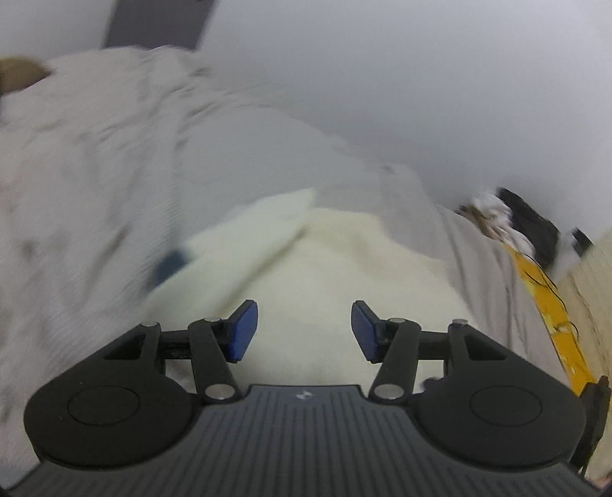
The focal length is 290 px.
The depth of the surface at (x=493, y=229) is 0.95 m.
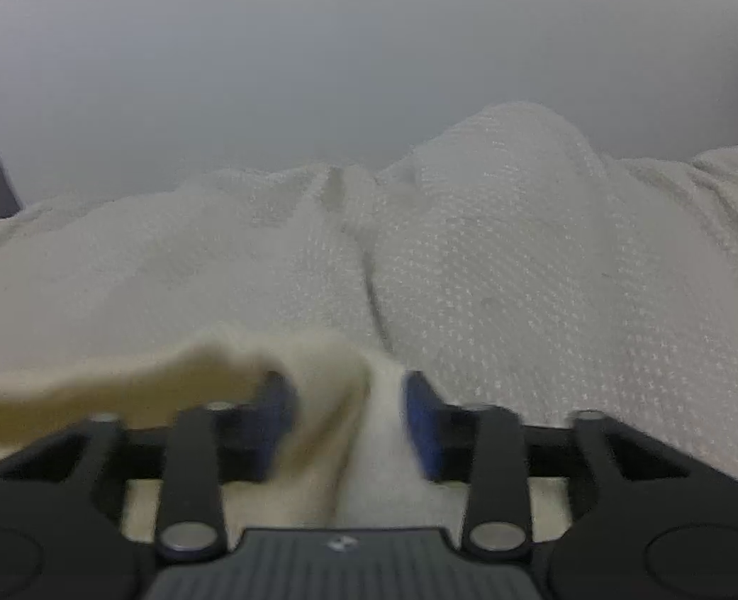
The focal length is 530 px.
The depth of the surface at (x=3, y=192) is 1.07 m.
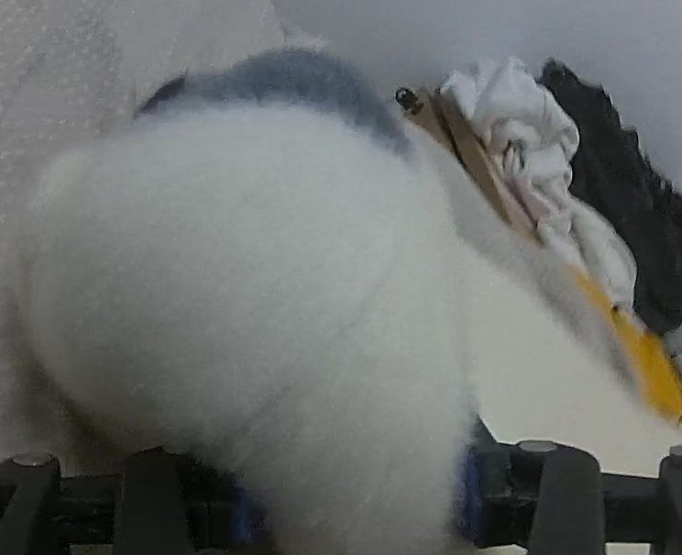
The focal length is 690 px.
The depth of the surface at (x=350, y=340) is 0.10 m.
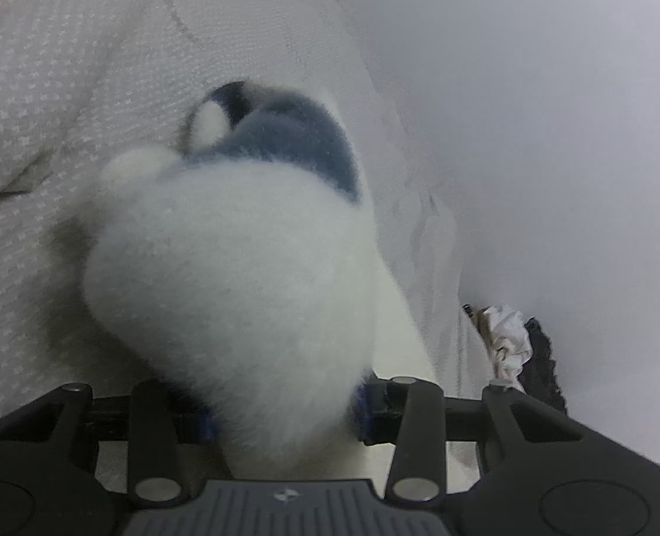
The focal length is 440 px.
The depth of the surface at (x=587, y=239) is 1.08 m.
